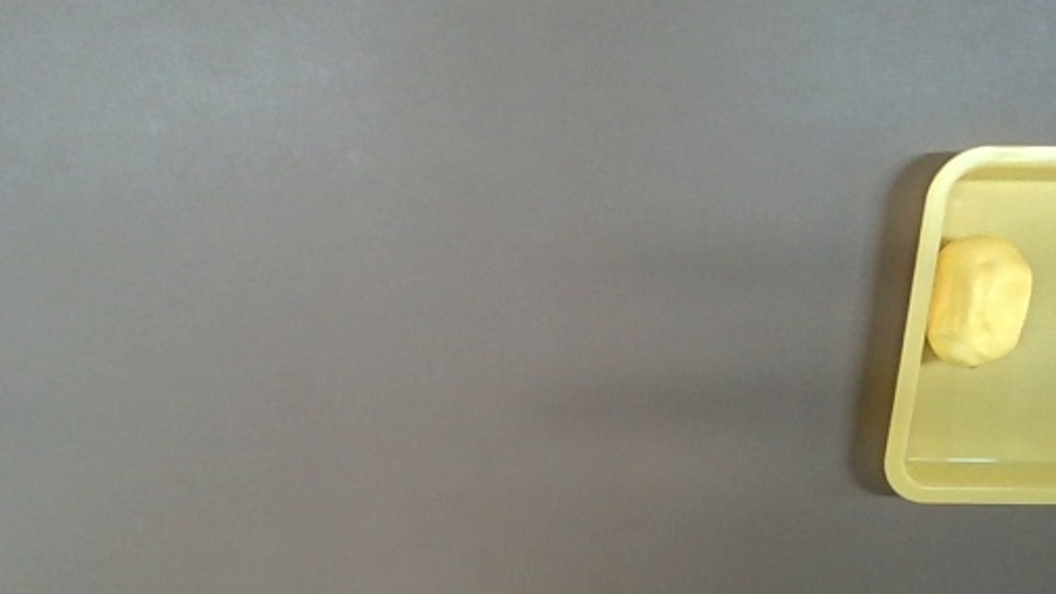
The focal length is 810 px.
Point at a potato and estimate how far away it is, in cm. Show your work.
Pixel: (983, 275)
Edges: (969, 367), (990, 237)
Span in the image = √((990 − 969)² + (367 − 237)²) = 132 px
True span ≈ 8.9 cm
Depth = focal length × true span ÷ span in the image = 810 × 8.9 ÷ 132 = 54.6 cm
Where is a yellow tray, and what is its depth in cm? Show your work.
Pixel: (1021, 427)
Edges: (1002, 147), (1002, 503)
Span in the image = 503 − 147 = 356 px
True span ≈ 26.1 cm
Depth = focal length × true span ÷ span in the image = 810 × 26.1 ÷ 356 = 59.4 cm
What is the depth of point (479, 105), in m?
0.56
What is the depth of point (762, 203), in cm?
57.3
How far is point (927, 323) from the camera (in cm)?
57.4
